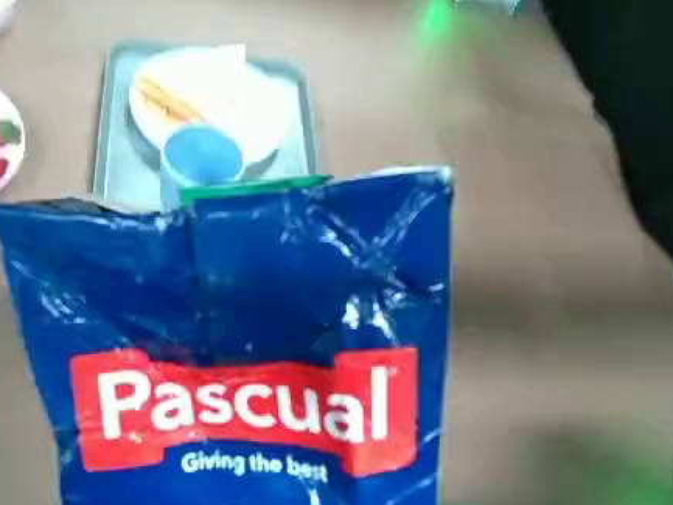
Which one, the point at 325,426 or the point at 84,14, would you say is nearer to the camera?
the point at 325,426

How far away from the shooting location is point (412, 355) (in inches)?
3.29

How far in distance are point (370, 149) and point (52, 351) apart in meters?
0.732

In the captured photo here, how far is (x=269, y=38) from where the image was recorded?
2.786 feet

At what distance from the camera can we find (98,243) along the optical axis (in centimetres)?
7.9

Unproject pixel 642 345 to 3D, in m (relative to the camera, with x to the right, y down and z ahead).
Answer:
(0.385, 0.118, 0.767)

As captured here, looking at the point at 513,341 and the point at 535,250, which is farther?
the point at 535,250

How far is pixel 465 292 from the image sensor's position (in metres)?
0.719

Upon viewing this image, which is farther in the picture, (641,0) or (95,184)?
(641,0)

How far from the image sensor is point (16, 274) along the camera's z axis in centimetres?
8.0

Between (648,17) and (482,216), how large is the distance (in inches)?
17.85

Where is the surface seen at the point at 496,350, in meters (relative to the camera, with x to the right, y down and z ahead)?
(0.181, 0.112, 0.689)

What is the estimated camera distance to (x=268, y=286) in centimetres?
8.0

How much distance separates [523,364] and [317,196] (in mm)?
662

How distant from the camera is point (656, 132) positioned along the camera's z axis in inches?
36.66

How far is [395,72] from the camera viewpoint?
2.947ft
